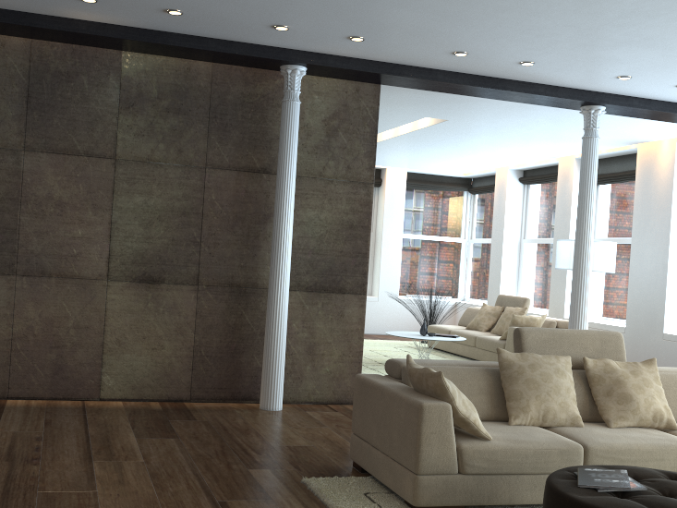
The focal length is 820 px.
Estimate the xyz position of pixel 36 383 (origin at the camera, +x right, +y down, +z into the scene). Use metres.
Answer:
(-2.44, 1.05, 6.51)

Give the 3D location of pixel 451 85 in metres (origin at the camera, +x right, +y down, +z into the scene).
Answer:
(0.99, -1.48, 7.27)

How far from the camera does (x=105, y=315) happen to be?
21.9 ft

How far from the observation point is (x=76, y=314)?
6.60 m

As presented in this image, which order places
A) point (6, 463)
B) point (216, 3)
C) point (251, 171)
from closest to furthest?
point (6, 463), point (216, 3), point (251, 171)

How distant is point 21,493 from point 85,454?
85cm

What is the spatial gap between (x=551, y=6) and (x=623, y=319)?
698 centimetres

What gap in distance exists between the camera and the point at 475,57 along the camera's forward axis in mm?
6681

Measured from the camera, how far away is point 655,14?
536cm

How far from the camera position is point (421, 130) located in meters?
10.4

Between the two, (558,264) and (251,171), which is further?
(558,264)

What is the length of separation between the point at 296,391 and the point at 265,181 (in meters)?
1.87

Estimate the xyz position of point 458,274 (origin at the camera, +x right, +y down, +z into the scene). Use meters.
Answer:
(2.26, 0.39, 15.63)

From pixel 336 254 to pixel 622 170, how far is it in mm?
5842

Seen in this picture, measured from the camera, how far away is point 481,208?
1535 centimetres

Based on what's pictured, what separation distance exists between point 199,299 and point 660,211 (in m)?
6.23

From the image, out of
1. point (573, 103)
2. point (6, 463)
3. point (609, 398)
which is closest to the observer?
point (6, 463)

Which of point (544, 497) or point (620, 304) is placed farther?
point (620, 304)

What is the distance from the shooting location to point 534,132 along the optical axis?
1008 centimetres

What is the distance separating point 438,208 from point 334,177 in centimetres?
843

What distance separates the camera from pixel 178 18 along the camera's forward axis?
599 cm

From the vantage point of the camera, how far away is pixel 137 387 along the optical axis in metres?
6.77

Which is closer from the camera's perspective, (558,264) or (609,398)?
(609,398)
